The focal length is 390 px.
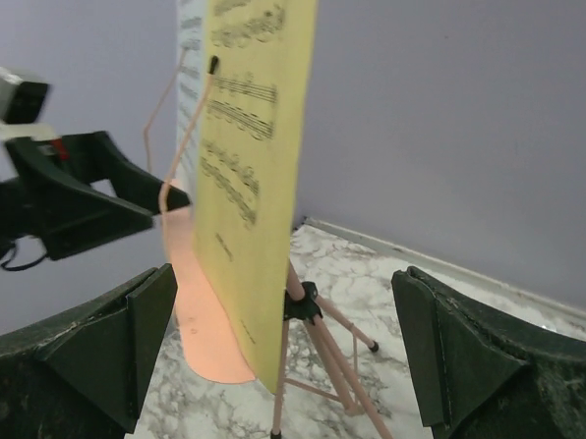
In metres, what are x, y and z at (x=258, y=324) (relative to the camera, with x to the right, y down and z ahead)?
(-0.020, 0.059, 0.217)

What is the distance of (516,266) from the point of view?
73.3 centimetres

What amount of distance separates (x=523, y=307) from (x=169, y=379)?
74.6 cm

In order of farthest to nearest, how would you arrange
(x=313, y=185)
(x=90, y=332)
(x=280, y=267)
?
(x=313, y=185) → (x=280, y=267) → (x=90, y=332)

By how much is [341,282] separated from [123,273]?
513 mm

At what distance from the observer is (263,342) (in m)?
0.212

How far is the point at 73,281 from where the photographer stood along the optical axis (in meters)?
0.834

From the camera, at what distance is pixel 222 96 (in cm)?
28.6

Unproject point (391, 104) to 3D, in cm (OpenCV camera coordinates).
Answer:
(19.1, -22.2, 74.0)

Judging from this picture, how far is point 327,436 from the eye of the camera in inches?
25.16

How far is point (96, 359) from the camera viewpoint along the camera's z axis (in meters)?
0.092

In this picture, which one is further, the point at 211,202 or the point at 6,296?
the point at 6,296

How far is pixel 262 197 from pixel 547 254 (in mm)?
664

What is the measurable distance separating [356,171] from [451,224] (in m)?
0.256

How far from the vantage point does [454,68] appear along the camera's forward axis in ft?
1.972

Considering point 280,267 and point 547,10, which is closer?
point 280,267

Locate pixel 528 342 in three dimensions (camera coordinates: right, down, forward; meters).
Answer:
(0.044, 0.023, 0.070)

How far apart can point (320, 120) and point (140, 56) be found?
412mm

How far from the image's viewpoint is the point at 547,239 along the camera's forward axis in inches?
25.71

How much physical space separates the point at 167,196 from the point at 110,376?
0.315 metres

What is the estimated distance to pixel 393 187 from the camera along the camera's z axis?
2.837 ft

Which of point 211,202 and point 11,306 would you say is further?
point 11,306

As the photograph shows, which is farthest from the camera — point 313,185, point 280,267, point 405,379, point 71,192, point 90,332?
point 313,185
